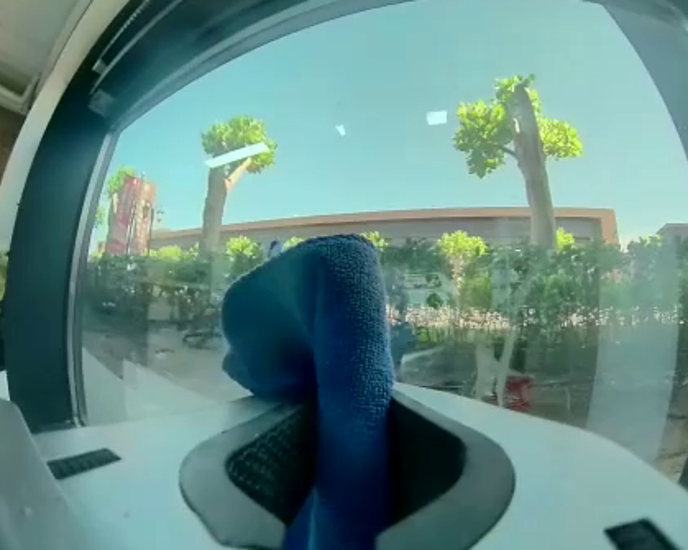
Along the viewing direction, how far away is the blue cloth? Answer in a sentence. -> From where the picture was taken, the blue cloth is about 8.2 cm away.
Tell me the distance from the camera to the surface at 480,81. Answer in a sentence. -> The photo places the surface at 480,81 at a depth of 17.0 cm.
